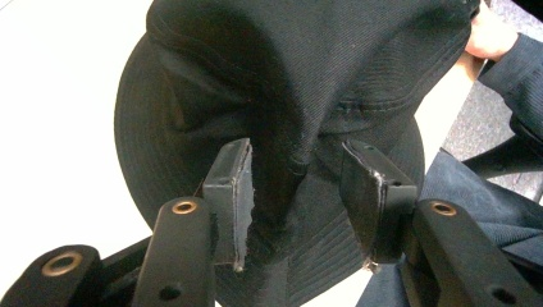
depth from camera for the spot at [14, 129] Estimated at 33.6 cm.
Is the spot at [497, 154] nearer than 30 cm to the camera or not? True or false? false
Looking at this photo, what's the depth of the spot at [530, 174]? About 122.4 cm.
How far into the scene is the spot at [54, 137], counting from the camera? That's 34.0 cm.
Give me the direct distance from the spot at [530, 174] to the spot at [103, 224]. About 162.0 cm, straight-line.
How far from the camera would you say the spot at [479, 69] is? It's roughly 47.4 cm from the lens.
